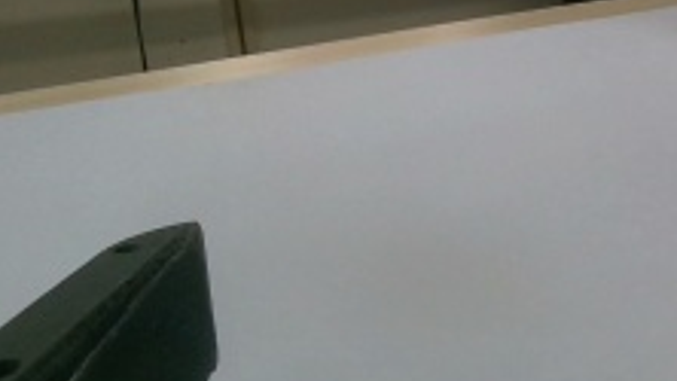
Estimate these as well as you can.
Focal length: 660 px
Guess how far pixel 233,13 is from the lens.
=> 1.536 m.
What depth would a depth sensor at the camera report for pixel 608,199?
=> 0.286 m.
Determine whether pixel 352,13 is positioned at a distance of less than 3 m from the camera. Write 1 for yes and 0 for no.
=> 1
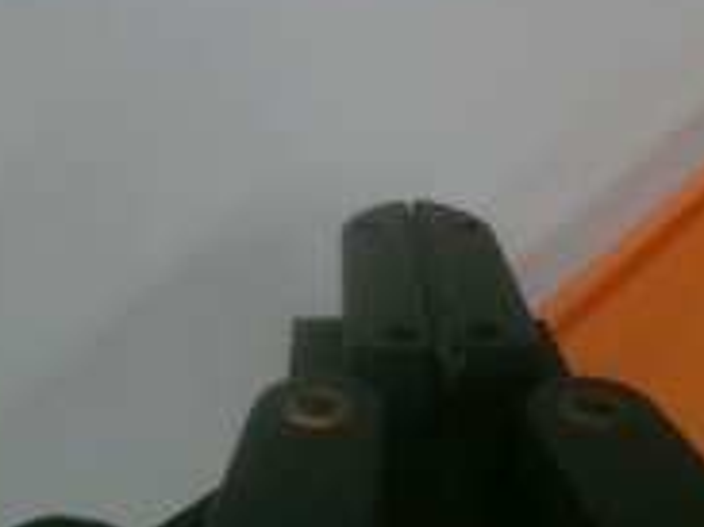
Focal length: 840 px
Guess how far pixel 382,75 is from the lens.
=> 0.140 m.
What depth would a depth sensor at the camera report for pixel 325,5?
=> 0.144 m.
Determine whether pixel 101,113 is positioned at a distance of less than 0.07 m from the camera. Write 1 for yes and 0 for no.
=> 0
